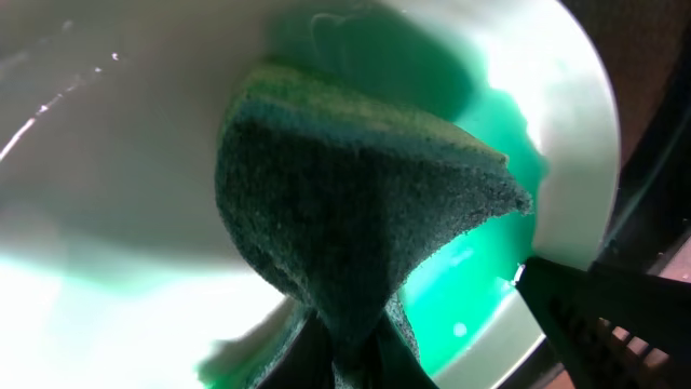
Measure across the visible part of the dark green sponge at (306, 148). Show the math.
Real span ≈ 5.5 cm
Edges: (242, 83), (420, 263)
Span in pixels = √((420 − 242)² + (263 − 83)²) = 253 px
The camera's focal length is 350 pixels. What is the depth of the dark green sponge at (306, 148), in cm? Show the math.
Distance from the camera = focal length × real span ÷ span in pixels = 350 × 5.5 ÷ 253 = 7.6 cm
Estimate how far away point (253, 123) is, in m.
0.069
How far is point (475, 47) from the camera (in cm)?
8.3
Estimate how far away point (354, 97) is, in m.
0.076
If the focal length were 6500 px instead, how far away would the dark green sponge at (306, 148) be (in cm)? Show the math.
Distance from the camera = focal length × real span ÷ span in pixels = 6500 × 5.5 ÷ 253 = 141.3 cm
